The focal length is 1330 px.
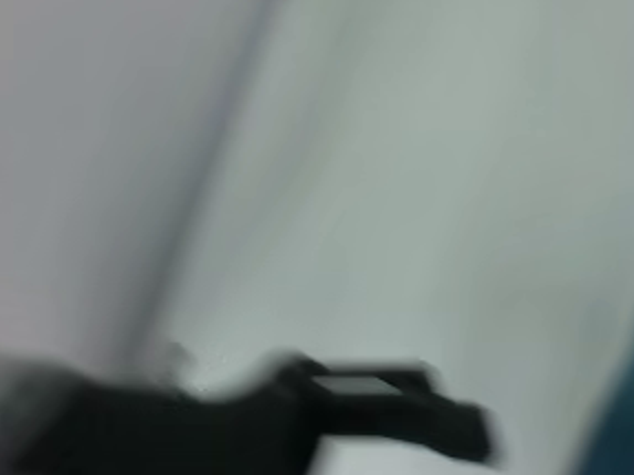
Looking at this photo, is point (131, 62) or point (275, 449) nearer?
point (275, 449)

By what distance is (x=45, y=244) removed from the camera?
845mm

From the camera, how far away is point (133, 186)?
2.834ft

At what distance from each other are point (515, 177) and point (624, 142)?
66 millimetres

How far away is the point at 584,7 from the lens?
0.568 metres

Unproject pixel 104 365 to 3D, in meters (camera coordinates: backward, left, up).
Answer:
(-0.896, 0.140, -0.085)

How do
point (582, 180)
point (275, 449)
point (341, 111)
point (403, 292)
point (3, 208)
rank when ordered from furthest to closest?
point (3, 208)
point (341, 111)
point (403, 292)
point (582, 180)
point (275, 449)

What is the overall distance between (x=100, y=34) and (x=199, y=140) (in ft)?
0.303

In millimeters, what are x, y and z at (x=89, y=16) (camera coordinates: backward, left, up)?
(-846, 142, 138)

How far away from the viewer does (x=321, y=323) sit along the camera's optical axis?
26.66 inches

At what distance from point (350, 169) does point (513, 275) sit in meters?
0.168

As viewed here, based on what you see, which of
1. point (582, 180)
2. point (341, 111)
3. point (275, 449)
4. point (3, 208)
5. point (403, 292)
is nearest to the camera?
point (275, 449)

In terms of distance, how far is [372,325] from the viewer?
636mm

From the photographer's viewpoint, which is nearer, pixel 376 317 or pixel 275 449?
pixel 275 449

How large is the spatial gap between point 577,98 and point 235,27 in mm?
378

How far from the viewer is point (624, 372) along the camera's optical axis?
0.378m

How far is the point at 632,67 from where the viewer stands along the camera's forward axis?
52.8 centimetres

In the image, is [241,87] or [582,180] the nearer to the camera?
[582,180]

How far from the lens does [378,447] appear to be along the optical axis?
0.602 meters

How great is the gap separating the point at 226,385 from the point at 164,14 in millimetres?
260

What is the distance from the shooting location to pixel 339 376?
0.430 meters

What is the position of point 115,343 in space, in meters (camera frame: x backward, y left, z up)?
(-0.894, 0.133, -0.070)

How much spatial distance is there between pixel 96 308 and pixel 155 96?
0.470ft
